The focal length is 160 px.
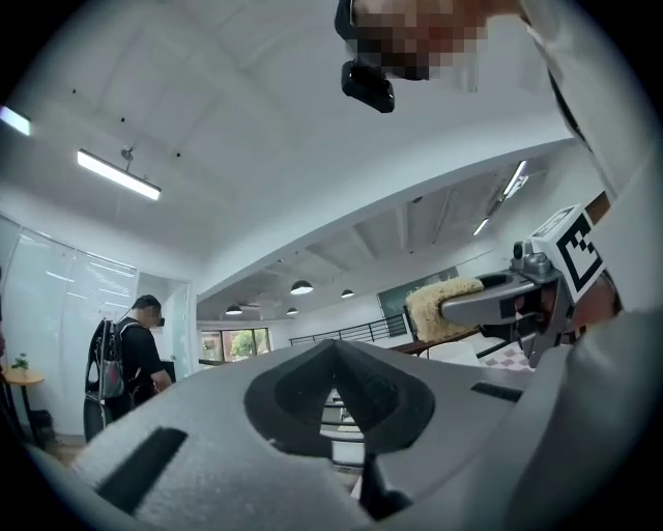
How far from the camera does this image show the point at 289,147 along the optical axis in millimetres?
1993

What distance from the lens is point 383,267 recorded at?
6.908m

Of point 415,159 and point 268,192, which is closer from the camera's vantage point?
point 415,159

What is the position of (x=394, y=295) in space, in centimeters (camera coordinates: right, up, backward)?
(274.6, -143.1, -656.6)

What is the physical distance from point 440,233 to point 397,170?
570.6cm

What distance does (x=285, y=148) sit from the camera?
199.3cm

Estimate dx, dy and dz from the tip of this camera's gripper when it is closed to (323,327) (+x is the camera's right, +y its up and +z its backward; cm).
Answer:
(-41.2, -310.7, -721.1)

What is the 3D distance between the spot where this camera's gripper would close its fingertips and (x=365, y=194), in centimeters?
143.6

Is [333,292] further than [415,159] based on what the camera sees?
Yes

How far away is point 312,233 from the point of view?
60.56 inches

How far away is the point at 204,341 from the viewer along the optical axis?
4.539 m

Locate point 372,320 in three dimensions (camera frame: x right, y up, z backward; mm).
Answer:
(1812, -2617, -6655)

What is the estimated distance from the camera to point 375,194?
1296 mm

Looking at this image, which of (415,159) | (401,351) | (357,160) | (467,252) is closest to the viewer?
(401,351)

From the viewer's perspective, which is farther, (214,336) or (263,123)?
(214,336)

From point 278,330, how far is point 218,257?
6560 millimetres

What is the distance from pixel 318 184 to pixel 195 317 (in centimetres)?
293.2

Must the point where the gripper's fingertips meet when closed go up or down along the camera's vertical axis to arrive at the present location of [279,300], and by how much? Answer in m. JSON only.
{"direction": "down", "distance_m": 1.590}

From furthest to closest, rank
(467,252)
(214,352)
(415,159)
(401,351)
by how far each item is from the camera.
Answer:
(467,252) > (214,352) > (415,159) > (401,351)

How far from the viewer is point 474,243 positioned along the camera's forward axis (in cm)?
550.6

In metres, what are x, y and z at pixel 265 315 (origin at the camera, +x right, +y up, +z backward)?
(-2.573, -2.065, -5.640)

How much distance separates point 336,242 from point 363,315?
3836mm

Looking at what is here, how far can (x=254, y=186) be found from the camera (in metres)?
2.357

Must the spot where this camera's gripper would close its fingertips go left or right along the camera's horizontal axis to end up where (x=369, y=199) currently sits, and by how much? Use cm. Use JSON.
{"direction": "right", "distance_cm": 32.2}

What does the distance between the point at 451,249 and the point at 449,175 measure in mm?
6442

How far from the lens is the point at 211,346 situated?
472.0cm

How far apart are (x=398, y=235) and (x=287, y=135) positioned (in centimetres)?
484.7
